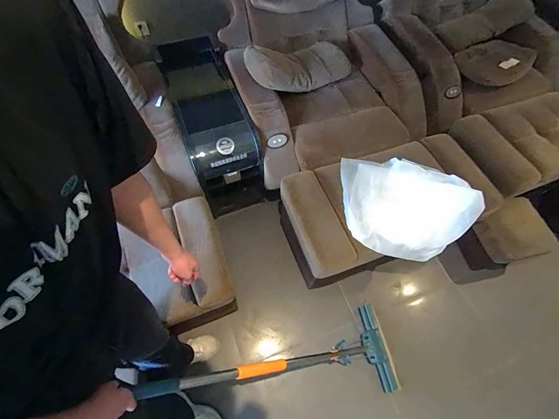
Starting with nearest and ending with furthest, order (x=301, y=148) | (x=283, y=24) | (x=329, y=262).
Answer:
(x=329, y=262) → (x=301, y=148) → (x=283, y=24)

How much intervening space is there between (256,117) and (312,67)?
0.44 m

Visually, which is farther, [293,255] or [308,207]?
[293,255]

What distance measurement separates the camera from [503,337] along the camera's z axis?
147.0cm

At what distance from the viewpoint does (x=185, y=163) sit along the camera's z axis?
1232 mm

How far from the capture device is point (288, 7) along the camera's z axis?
1.45 metres

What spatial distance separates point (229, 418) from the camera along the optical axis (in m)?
1.18

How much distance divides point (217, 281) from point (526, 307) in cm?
156.7

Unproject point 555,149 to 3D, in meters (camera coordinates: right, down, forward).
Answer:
(1.361, -0.294, 1.382)

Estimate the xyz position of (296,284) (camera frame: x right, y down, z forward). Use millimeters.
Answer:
(93, 406, 1518)

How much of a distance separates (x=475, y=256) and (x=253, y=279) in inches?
45.76

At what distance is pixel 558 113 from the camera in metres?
1.41

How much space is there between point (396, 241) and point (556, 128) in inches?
43.34

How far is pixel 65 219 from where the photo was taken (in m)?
0.28

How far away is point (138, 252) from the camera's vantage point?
1.06 m

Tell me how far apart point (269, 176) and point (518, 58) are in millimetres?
1464

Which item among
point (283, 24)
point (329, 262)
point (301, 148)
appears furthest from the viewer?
point (283, 24)

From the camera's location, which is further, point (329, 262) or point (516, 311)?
point (516, 311)

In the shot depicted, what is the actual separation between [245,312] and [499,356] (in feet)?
4.32

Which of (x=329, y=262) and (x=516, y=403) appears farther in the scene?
(x=516, y=403)

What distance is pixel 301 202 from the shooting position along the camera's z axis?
4.070 feet

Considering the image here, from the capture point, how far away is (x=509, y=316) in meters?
1.46

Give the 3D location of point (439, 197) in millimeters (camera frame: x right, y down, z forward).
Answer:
(666, -50, 1163)
